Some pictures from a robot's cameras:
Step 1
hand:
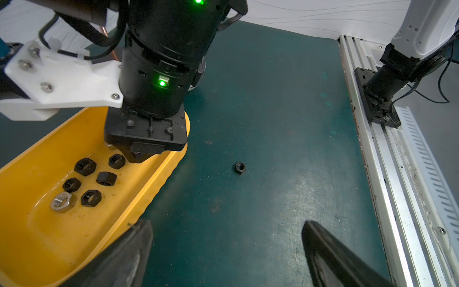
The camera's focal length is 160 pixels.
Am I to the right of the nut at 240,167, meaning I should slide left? No.
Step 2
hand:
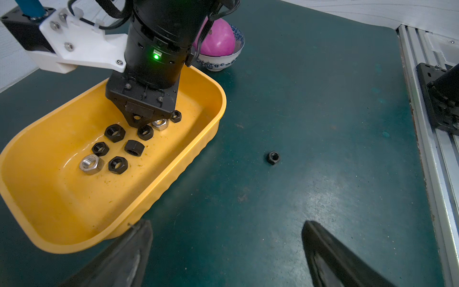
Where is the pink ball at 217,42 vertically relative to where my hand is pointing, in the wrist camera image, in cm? 10.2 centimetres up.
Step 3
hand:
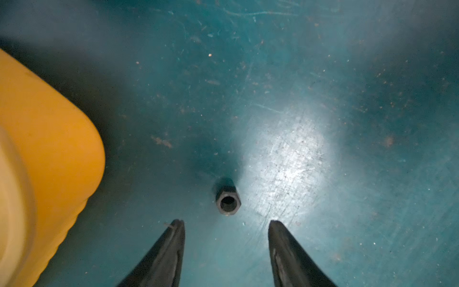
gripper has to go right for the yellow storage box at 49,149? No.
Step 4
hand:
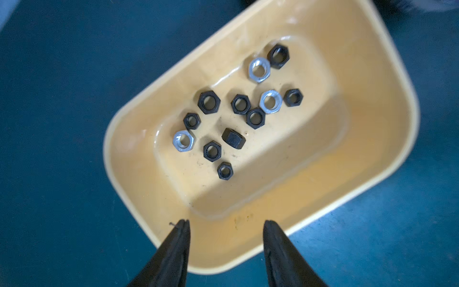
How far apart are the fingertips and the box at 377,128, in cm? 16.3 centimetres.
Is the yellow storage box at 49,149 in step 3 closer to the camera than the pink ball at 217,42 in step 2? Yes.
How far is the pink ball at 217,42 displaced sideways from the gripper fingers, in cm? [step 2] 1.5 centimetres left.
